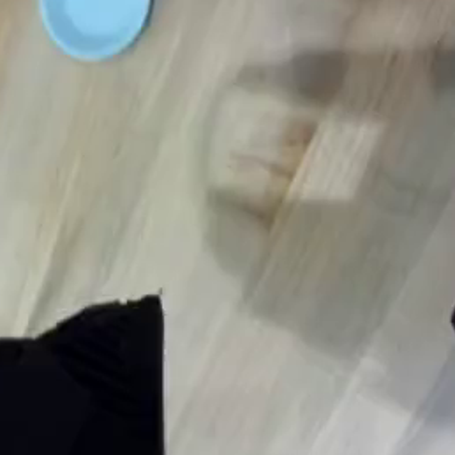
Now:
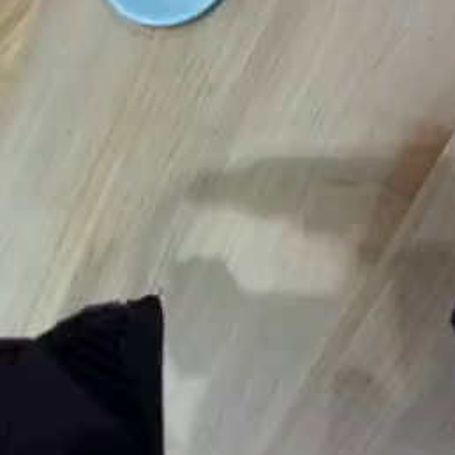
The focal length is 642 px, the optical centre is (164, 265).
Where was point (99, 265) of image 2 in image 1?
[71, 243]
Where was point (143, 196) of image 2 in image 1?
[98, 188]
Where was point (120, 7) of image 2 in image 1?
[64, 46]
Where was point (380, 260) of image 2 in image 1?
[276, 223]
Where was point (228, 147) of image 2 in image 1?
[156, 148]
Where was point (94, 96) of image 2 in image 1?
[53, 113]
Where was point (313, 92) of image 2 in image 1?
[214, 103]
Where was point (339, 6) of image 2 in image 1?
[227, 35]
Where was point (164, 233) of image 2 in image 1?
[116, 215]
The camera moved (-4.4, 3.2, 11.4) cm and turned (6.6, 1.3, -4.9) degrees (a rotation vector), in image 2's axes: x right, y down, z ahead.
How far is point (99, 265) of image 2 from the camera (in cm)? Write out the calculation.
Same point in image 1: (71, 243)
Lens distortion: small
Corrected for the turn = (71, 243) rotated by (-6.6, -1.3, 4.9) degrees = (55, 308)
Shift in x = 55 - 99 = -44 px
Pixels from centre = 55 - 164 = -109 px
Depth = (focal length * move right - pixels from centre * move ahead) / shift = (642 * (-4.4) - (-109) * 11.4) / (-44) = (-2824.8 - (-1242.6)) / (-44) = -1582.2 / (-44) = 36.0 cm
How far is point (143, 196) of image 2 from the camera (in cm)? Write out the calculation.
Same point in image 1: (98, 188)
Lens distortion: small
Corrected for the turn = (98, 188) rotated by (-6.6, -1.3, 4.9) degrees = (87, 256)
Shift in y = 256 - 196 = 60 px
Pixels from centre = 256 - 265 = -9 px
Depth = (focal length * move down - pixels from centre * move ahead) / shift = (642 * 3.2 - (-9) * 11.4) / 60 = (2054.4 - (-102.6)) / 60 = 2157 / 60 = 36.0 cm
